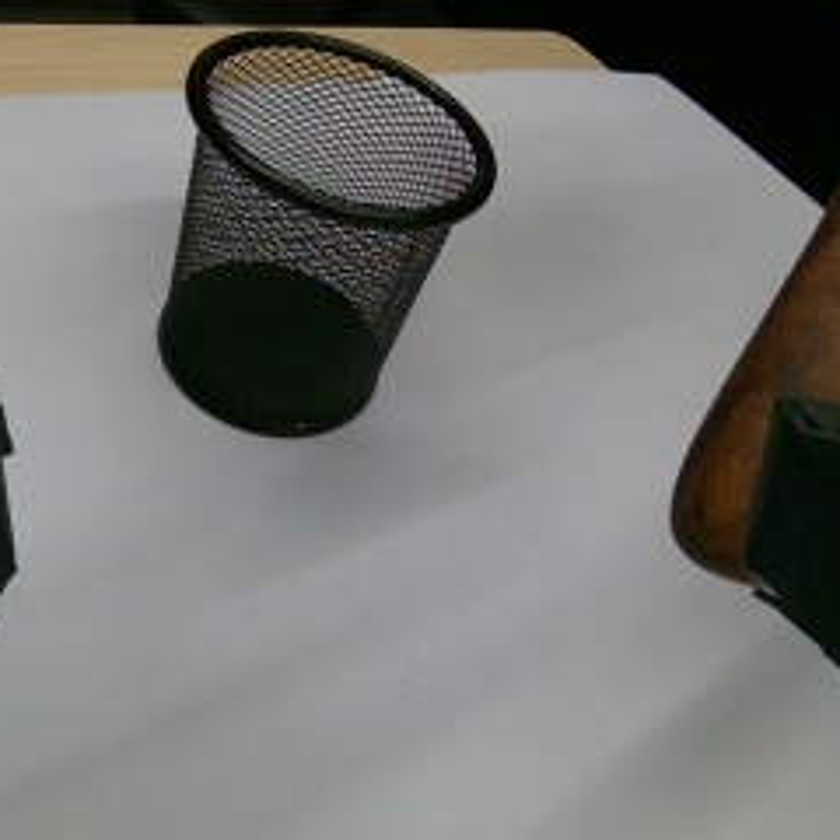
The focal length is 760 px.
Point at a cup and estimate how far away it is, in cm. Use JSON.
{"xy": [341, 169], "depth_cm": 25.9}
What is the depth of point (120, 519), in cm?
22.7
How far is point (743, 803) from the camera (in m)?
0.230
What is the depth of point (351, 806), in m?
0.197
